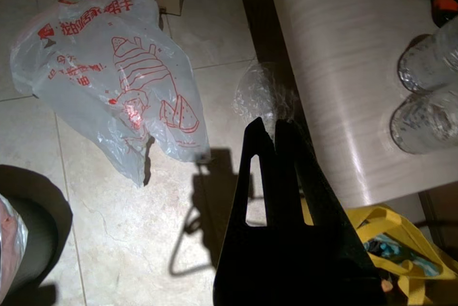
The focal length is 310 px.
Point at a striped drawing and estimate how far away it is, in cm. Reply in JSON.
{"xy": [144, 74], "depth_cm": 67.2}
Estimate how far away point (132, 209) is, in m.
0.721
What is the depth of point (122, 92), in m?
0.676
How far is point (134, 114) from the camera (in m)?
0.666
